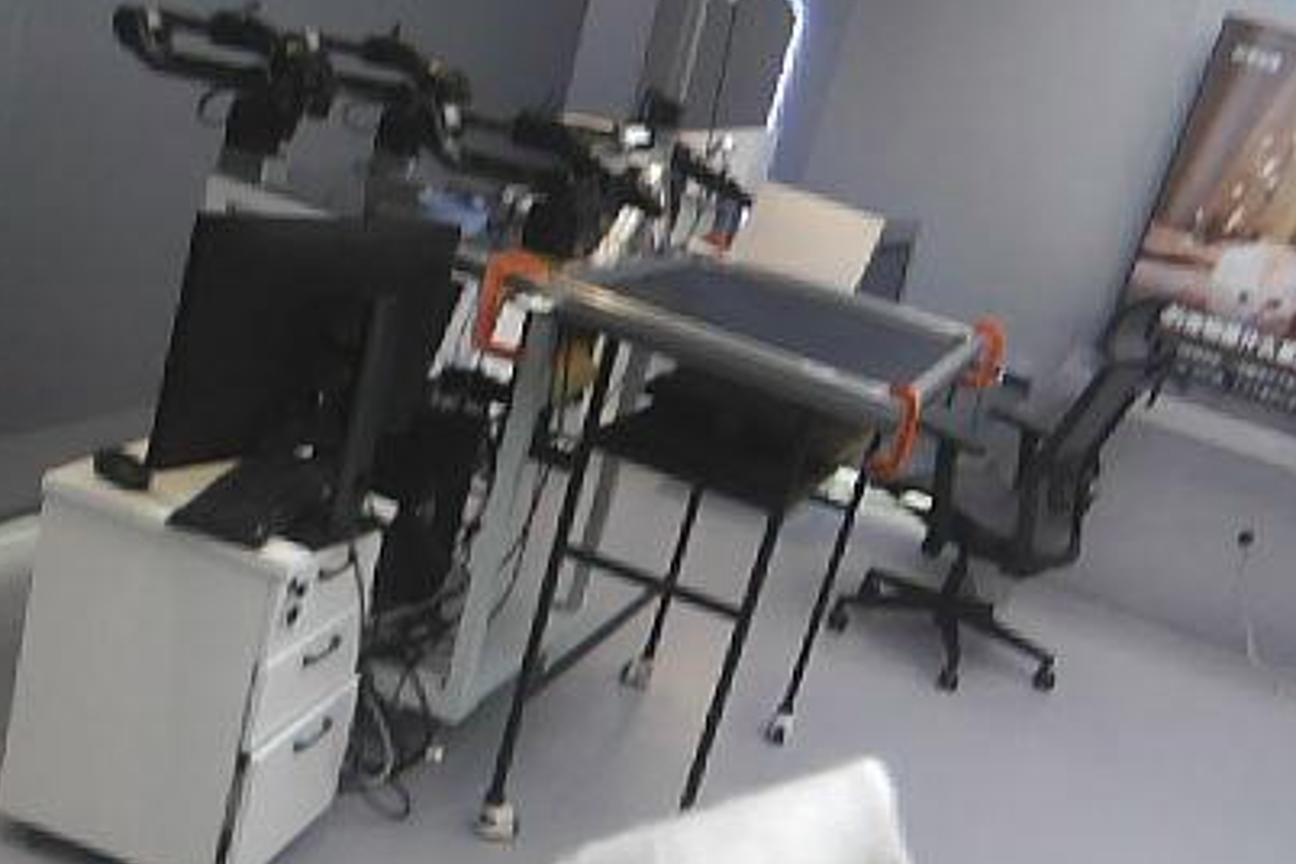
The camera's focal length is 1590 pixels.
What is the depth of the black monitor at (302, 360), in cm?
255.7
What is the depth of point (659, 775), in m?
3.534
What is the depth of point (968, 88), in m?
5.436
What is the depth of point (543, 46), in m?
5.775
